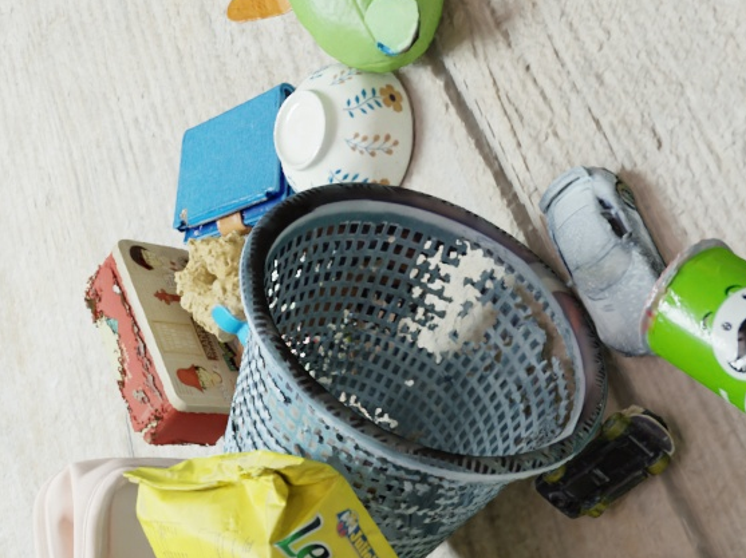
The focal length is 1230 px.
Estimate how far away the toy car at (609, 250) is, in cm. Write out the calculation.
Endpoints: (564, 172), (649, 354)
True size ≈ 11.9 cm
Size in the image = √((649 − 564)² + (354 − 172)²) = 201 px
Distance = focal length × true size / size in the image = 1230 × 11.9 / 201 = 72.8 cm
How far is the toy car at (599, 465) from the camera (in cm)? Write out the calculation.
Endpoints: (558, 511), (664, 420)
True size ≈ 8.2 cm
Size in the image = √((664 − 558)² + (511 − 420)²) = 140 px
Distance = focal length × true size / size in the image = 1230 × 8.2 / 140 = 72.0 cm
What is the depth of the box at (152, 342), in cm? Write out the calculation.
Endpoints: (128, 240), (205, 445)
True size ≈ 18.0 cm
Size in the image = √((205 − 128)² + (445 − 240)²) = 219 px
Distance = focal length × true size / size in the image = 1230 × 18.0 / 219 = 101.1 cm
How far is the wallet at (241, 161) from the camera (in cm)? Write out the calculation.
Endpoints: (291, 84), (182, 240)
True size ≈ 15.1 cm
Size in the image = √((291 − 182)² + (240 − 84)²) = 190 px
Distance = focal length × true size / size in the image = 1230 × 15.1 / 190 = 97.8 cm
